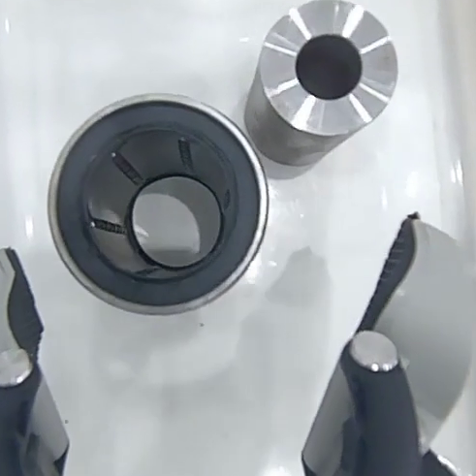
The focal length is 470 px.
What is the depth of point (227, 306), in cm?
17.6
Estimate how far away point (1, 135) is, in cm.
17.6
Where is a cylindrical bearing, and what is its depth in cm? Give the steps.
Position in the image: (325, 78)
Edge pixels: (257, 66), (387, 102)
Apparent size = sqrt((387 - 257)^2 + (102 - 66)^2) = 135 px
Actual size ≈ 3.7 cm
Depth = focal length * actual size / apparent size = 470 * 3.7 / 135 = 12.9 cm
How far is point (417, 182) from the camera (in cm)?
17.5
